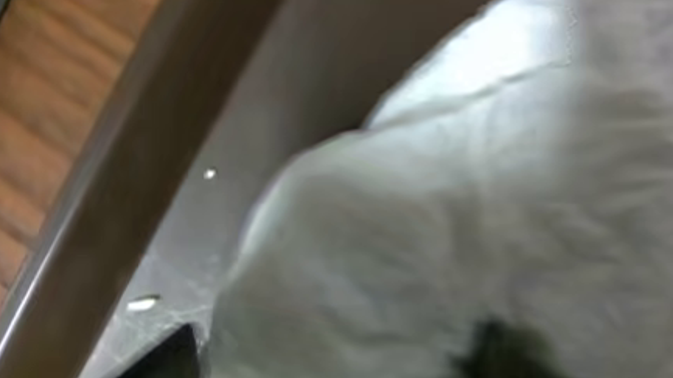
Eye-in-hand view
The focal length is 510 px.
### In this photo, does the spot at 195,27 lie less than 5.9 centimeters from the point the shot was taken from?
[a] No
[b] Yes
a

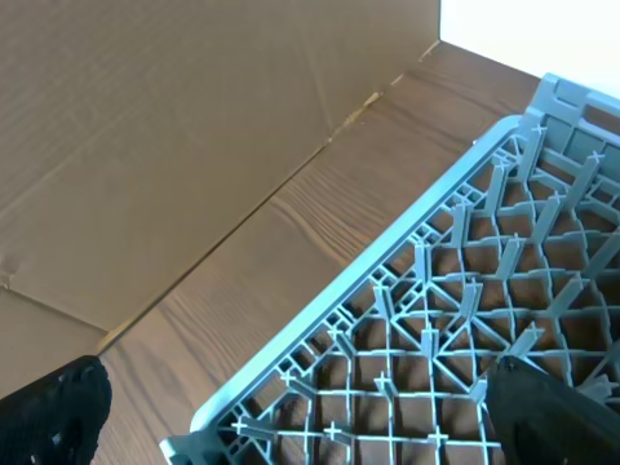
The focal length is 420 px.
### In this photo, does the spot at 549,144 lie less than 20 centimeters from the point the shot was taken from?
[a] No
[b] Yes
a

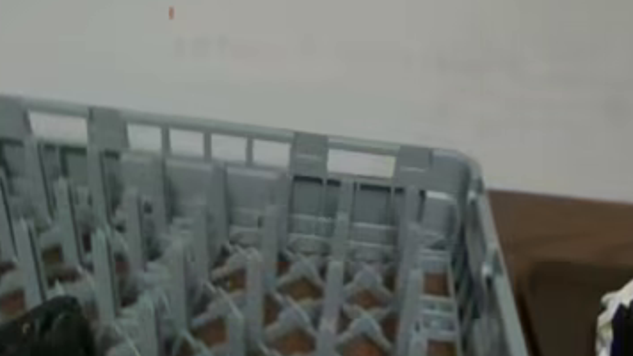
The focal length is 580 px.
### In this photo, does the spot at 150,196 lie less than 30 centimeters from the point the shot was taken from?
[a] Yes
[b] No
b

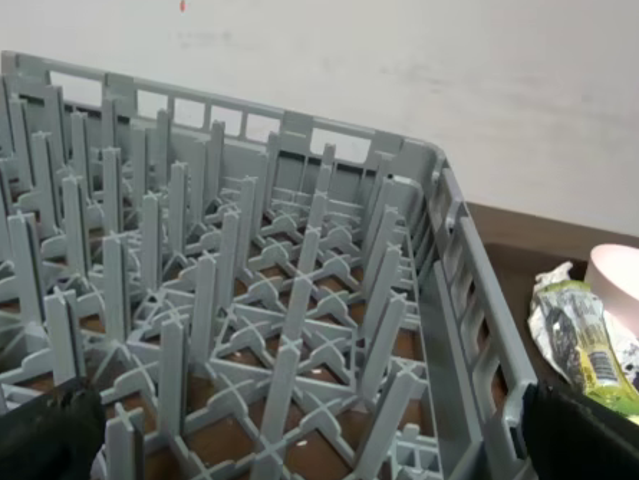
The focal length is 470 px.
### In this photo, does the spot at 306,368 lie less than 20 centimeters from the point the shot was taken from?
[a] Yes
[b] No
b

